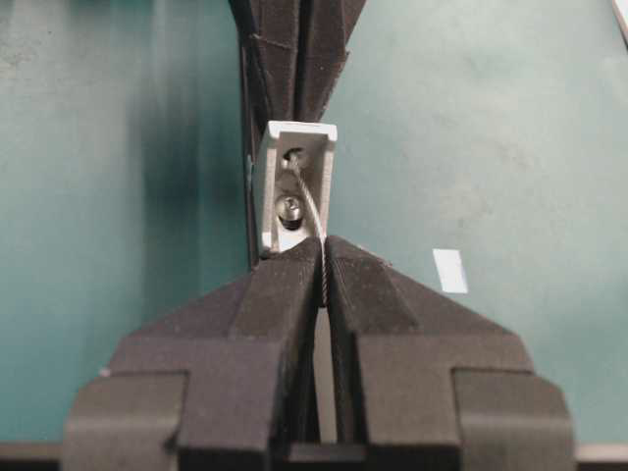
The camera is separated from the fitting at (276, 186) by 7.1 in.
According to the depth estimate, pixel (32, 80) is 9.0 in from the camera.
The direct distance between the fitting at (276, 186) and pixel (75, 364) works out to 3.4 in.
